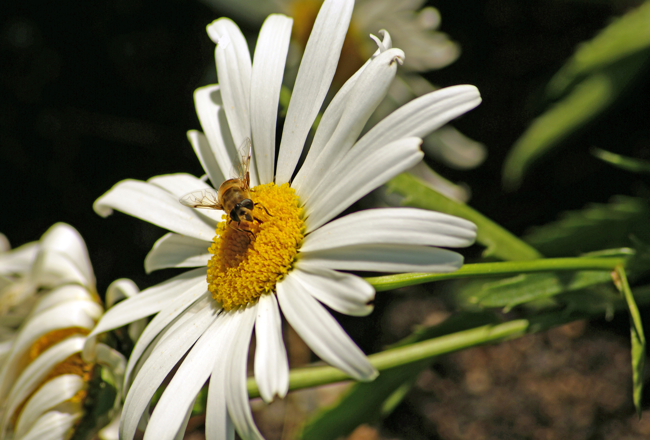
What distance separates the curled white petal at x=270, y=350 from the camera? 121 mm.
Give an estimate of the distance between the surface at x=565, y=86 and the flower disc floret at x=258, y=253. 112 mm.
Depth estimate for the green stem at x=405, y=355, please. 149 mm.
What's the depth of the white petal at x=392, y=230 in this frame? 118 mm.
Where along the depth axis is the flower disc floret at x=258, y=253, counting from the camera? 139 mm.
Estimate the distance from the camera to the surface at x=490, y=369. 219 mm.
